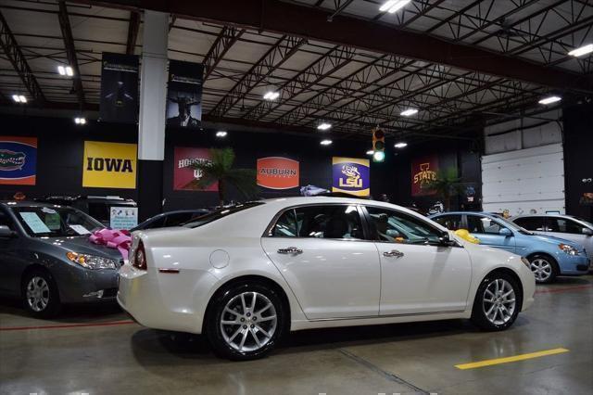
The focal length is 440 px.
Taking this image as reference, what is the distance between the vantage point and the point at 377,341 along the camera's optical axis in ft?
14.0

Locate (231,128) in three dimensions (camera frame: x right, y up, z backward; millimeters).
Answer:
(-4057, 4287, -27016)

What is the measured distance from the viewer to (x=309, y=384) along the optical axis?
3152 mm

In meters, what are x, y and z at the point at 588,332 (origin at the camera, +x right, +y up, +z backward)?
(3.24, -1.49, -4.82)

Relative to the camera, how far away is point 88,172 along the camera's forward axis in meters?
22.9

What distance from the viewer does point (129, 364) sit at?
354 centimetres

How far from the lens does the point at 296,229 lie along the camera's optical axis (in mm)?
4043

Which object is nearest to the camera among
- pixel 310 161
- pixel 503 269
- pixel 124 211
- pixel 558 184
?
pixel 503 269

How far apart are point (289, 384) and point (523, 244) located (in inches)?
281

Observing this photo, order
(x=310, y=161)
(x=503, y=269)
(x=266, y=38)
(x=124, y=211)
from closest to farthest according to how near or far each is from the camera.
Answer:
1. (x=503, y=269)
2. (x=124, y=211)
3. (x=266, y=38)
4. (x=310, y=161)

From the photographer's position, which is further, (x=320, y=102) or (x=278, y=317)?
(x=320, y=102)

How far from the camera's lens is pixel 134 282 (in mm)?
3559

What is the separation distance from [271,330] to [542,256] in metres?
7.11

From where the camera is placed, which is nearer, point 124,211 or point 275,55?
point 124,211

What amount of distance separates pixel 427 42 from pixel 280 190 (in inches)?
565

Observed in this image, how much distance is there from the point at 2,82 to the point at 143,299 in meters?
21.5

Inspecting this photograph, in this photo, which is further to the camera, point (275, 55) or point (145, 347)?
point (275, 55)

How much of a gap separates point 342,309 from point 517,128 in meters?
23.6

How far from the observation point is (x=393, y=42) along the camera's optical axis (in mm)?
13773

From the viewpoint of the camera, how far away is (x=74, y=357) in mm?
3729

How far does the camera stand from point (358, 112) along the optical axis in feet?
80.0

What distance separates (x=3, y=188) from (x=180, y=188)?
839 centimetres

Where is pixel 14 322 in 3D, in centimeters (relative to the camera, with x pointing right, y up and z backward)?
(-326, -144, -502)
